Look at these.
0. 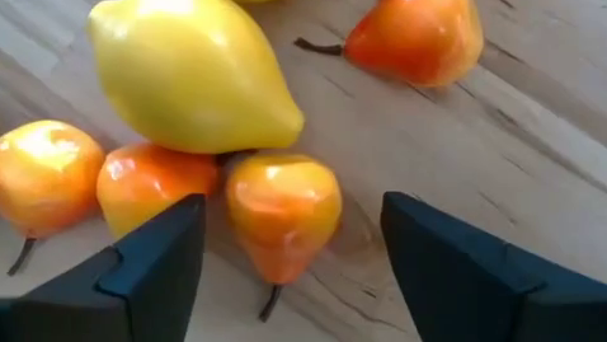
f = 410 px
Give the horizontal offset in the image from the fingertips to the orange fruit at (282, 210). left: 0.6 centimetres
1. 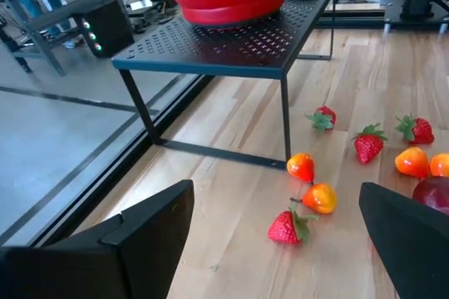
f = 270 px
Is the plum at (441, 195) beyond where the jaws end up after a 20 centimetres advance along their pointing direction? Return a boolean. false
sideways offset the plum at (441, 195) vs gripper right: 15.6 centimetres
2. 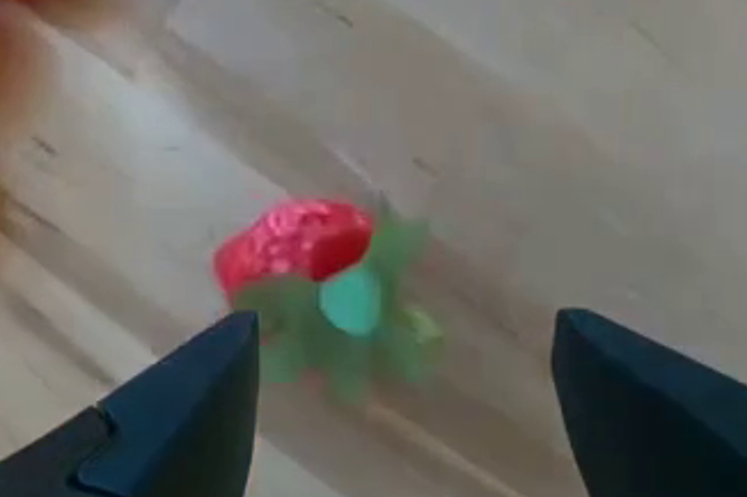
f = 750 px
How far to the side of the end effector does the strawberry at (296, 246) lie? left: 2.1 centimetres
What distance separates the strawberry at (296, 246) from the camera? ~13.9 centimetres
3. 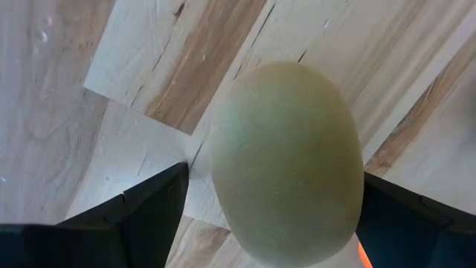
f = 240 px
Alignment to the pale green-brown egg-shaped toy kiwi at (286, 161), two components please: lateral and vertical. right: 0.3 centimetres; up: 2.5 centimetres
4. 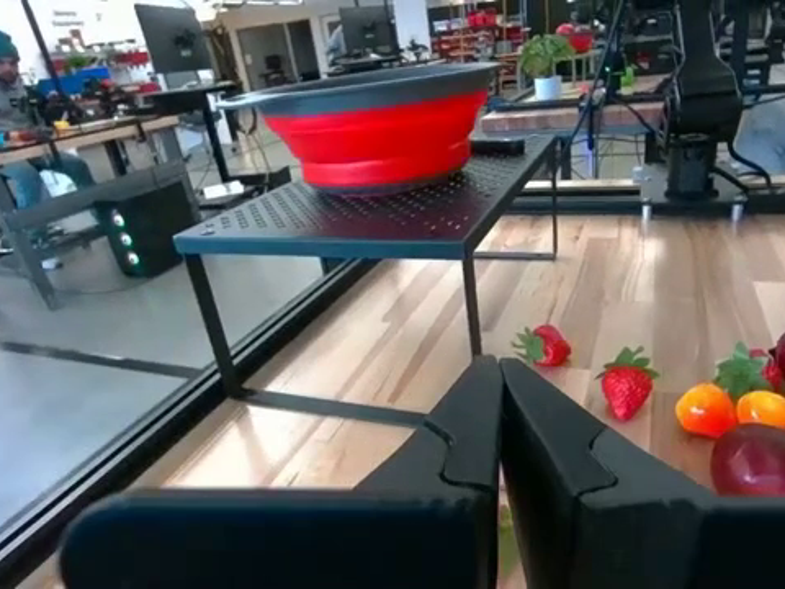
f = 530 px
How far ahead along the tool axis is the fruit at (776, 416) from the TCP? ~17.1 centimetres
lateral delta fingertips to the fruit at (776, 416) right: 18.0 centimetres
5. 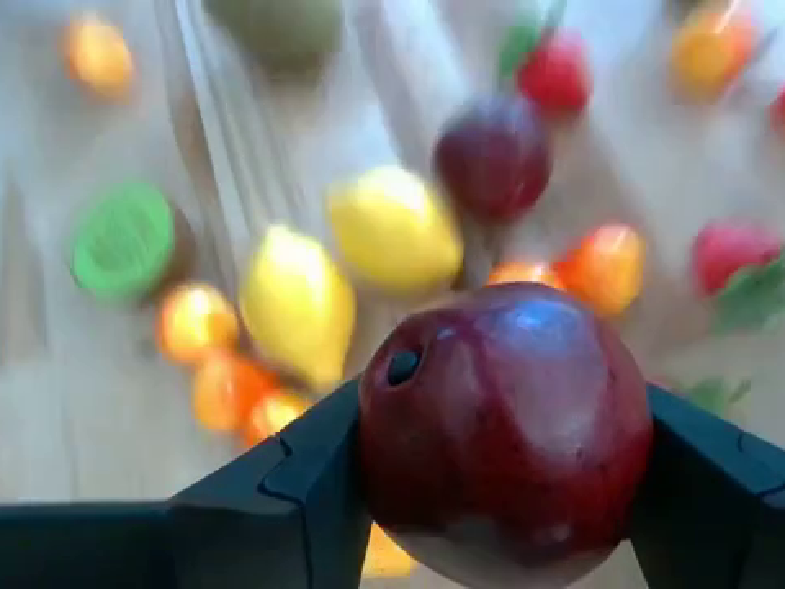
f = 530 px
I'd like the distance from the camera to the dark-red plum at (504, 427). ~6.8 centimetres
